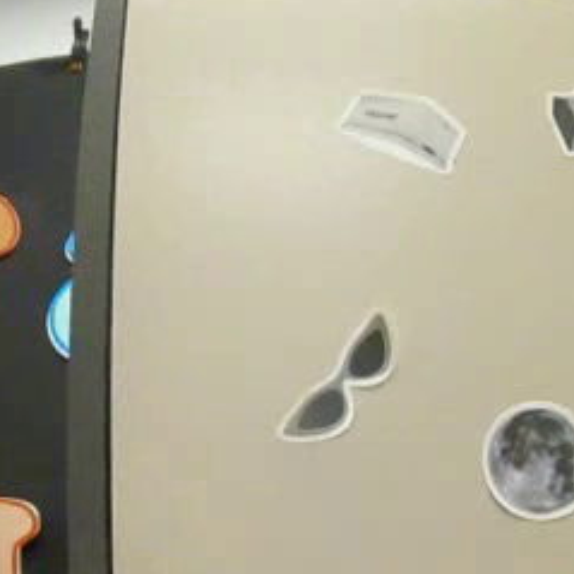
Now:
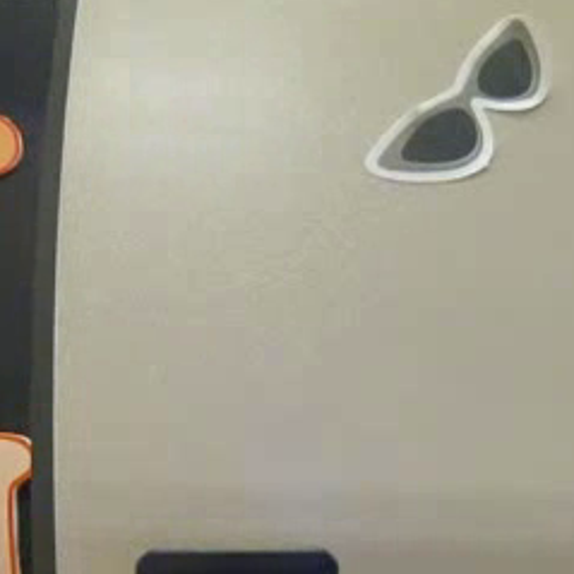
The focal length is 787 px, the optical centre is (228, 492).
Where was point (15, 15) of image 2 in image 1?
[15, 94]
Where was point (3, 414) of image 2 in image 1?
[9, 480]
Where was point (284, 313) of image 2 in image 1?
[238, 514]
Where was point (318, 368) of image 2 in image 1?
[257, 548]
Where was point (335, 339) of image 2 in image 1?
[268, 531]
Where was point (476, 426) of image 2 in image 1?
out of view
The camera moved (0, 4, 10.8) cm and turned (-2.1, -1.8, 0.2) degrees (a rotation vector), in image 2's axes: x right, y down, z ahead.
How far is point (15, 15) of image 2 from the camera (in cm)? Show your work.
Match in image 1: (15, 94)
Lens distortion: too large to triangulate
Depth by eye ≈ 78.8 cm
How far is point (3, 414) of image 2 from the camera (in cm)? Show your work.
Match in image 1: (9, 480)
Lens distortion: too large to triangulate
Depth by eye ≈ 71.8 cm
